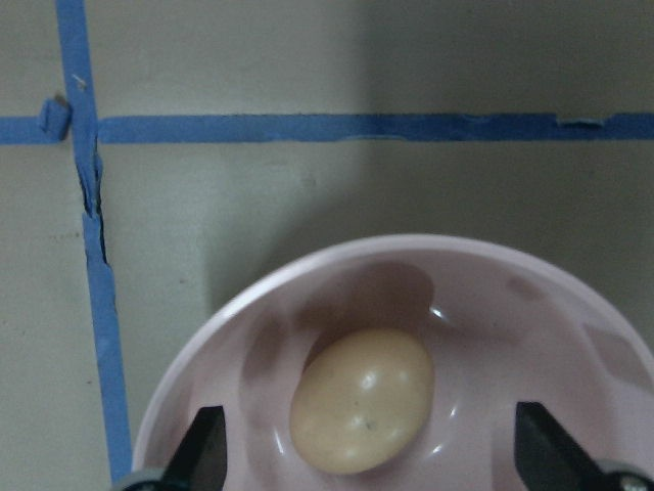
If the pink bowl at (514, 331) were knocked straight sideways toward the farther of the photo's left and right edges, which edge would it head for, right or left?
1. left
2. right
1. left
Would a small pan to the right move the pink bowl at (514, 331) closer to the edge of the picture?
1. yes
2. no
2. no
